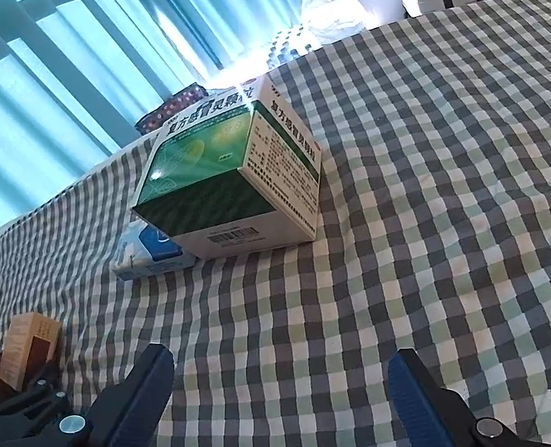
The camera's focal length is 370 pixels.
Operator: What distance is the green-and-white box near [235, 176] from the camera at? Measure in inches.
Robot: 6.6
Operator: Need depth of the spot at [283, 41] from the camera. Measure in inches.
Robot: 56.5
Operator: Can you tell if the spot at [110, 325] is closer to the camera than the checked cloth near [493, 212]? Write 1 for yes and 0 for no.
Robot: 0
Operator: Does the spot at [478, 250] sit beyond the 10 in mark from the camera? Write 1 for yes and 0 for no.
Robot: 0
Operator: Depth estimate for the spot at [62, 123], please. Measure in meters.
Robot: 0.952
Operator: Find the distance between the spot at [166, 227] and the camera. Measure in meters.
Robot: 0.210
